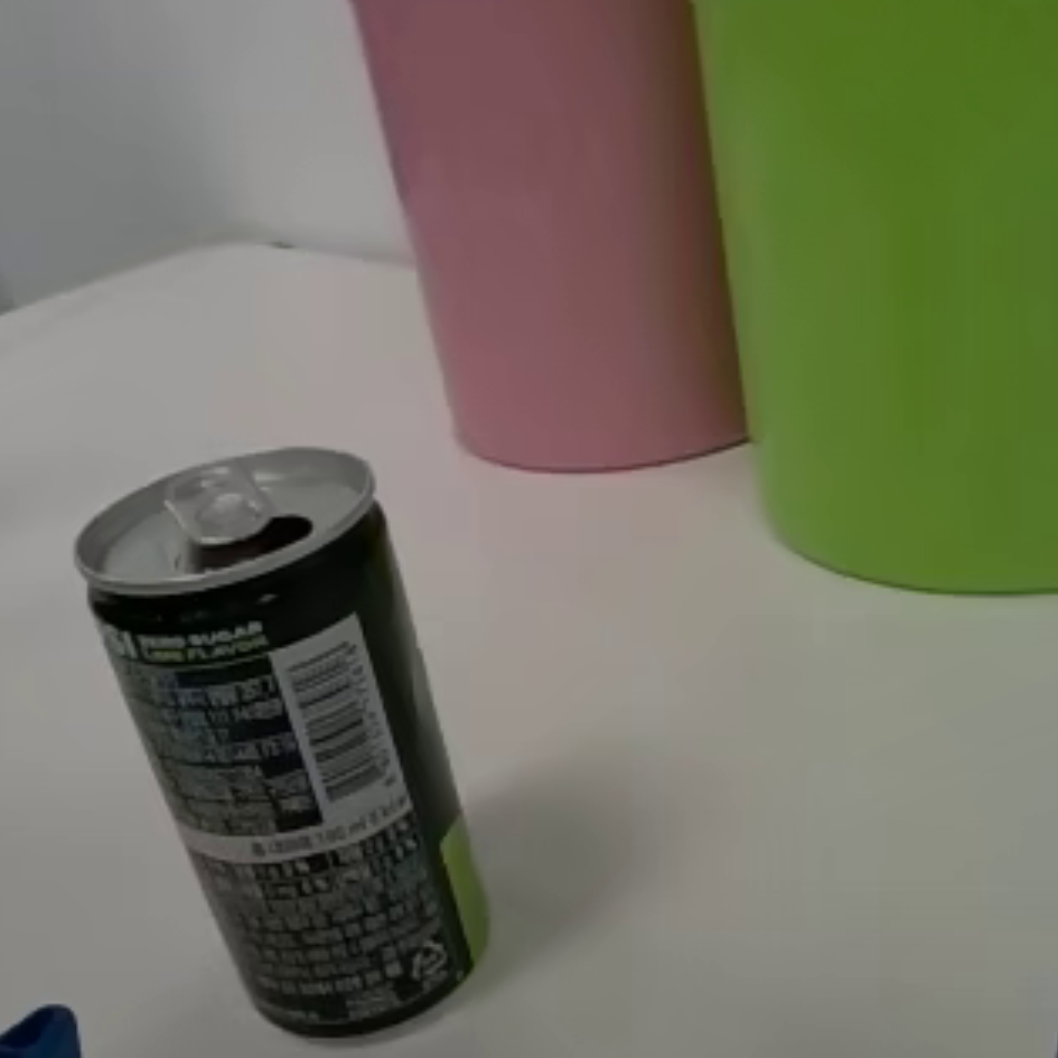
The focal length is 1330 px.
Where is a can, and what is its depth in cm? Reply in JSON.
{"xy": [297, 737], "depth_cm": 22.1}
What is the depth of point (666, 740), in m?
0.328
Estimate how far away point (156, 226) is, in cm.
101.4
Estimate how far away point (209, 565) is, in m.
0.214
